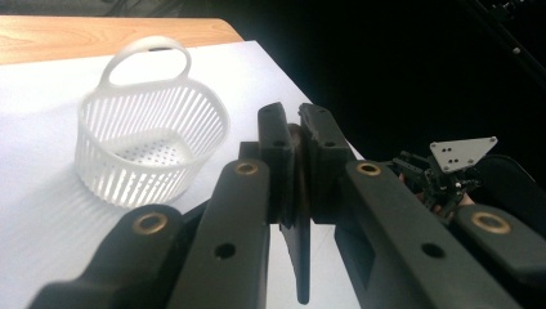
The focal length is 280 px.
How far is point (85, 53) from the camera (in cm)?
38.7
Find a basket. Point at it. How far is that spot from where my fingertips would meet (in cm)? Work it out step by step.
Where the fingertips would meet: pixel (285, 142), depth: about 10.8 cm
Basket: pixel (153, 124), depth: about 33.2 cm
Ahead = object depth - fingertip depth = 33.2 - 10.8 = 22.4 cm
Right of the fingertips: about -14.7 cm
Down from the fingertips: about -3.2 cm
Straight-line distance = sqrt(ahead^2 + right^2 + down^2) = sqrt(22.4^2 + (-14.7)^2 + (-3.2)^2) = 27.0 cm
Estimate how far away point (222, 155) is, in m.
0.396
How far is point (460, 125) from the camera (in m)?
1.079
